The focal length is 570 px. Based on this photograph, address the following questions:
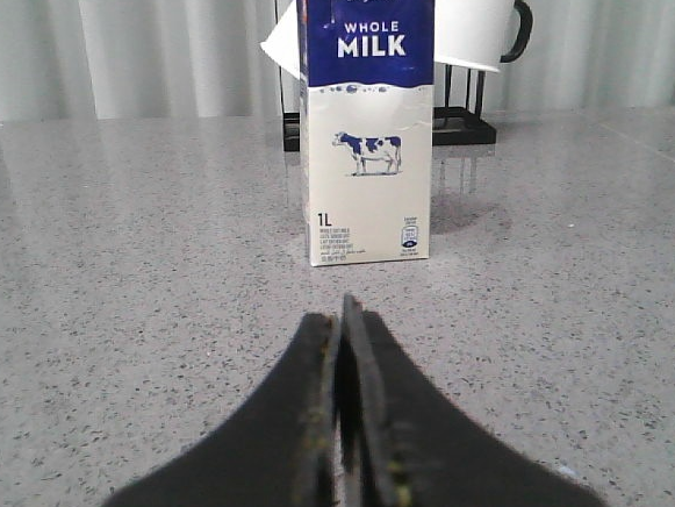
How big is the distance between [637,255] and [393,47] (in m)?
0.205

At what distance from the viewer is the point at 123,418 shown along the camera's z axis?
23.7cm

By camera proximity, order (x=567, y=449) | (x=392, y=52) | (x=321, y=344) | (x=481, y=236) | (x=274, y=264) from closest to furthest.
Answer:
(x=321, y=344) → (x=567, y=449) → (x=392, y=52) → (x=274, y=264) → (x=481, y=236)

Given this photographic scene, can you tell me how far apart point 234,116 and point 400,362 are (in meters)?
0.714

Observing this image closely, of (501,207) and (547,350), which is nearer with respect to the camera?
(547,350)

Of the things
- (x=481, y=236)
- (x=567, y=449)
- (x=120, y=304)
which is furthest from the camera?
(x=481, y=236)

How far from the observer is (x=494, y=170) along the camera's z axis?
0.529 meters

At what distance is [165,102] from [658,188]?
59.9 centimetres

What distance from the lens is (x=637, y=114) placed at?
2.425ft

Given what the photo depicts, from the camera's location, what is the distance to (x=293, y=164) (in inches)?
21.85

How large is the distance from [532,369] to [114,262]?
0.842ft

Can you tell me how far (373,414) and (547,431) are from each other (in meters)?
0.172

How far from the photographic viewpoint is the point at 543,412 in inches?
9.31

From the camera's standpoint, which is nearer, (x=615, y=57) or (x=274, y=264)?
(x=274, y=264)

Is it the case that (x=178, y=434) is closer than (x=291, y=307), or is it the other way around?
(x=178, y=434)

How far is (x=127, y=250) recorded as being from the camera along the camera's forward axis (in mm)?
382

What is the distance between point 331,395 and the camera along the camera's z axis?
0.086m

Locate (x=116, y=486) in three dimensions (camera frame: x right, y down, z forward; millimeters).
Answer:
(-77, 81, 206)

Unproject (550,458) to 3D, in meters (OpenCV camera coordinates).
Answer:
(0.077, 0.074, 0.214)

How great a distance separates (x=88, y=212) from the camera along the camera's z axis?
1.467 feet

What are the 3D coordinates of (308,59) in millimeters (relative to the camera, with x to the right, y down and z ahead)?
(-15, -103, 298)

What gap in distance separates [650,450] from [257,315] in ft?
0.609

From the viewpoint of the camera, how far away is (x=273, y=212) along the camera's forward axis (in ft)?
1.446
